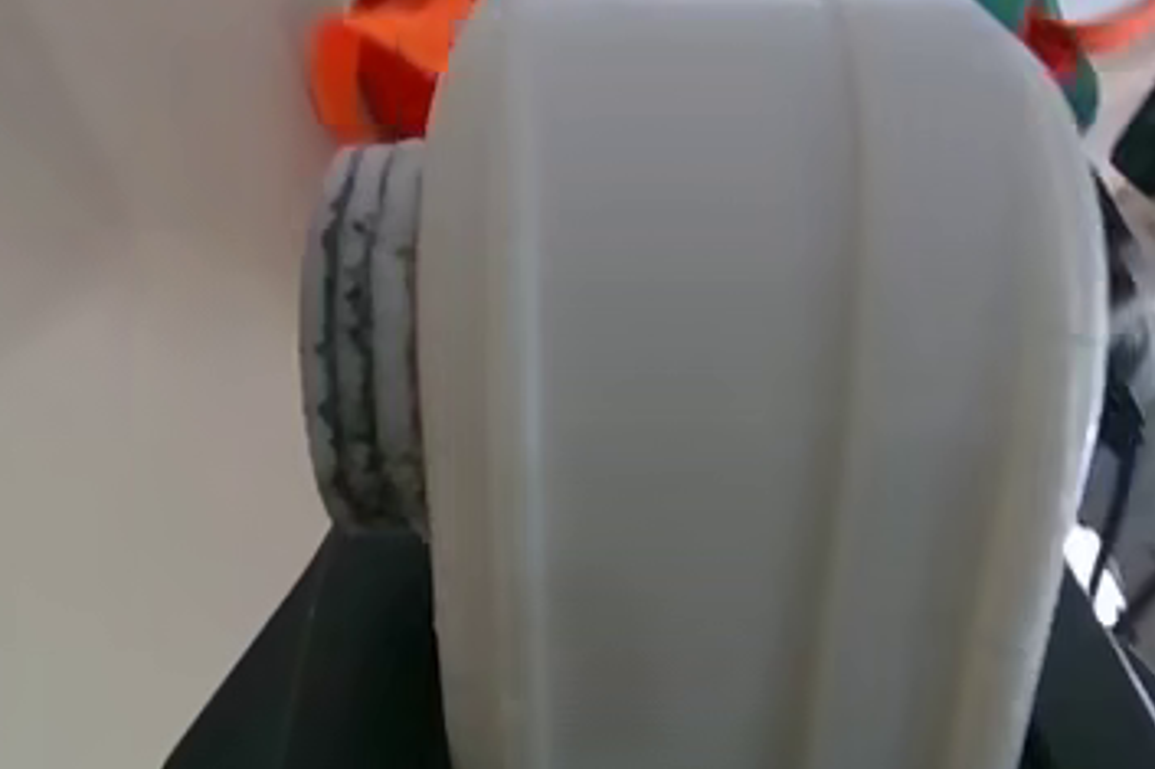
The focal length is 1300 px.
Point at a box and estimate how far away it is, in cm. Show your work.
Pixel: (750, 423)
Edge pixels: (430, 518), (1071, 518)
Span in the image = 1071 - 430 = 641 px
Real span ≈ 2.9 cm
Distance from the camera = focal length · real span / span in the image = 1300 · 2.9 / 641 = 5.9 cm
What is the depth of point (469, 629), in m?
0.060
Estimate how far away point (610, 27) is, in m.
0.061
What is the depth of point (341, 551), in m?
0.079
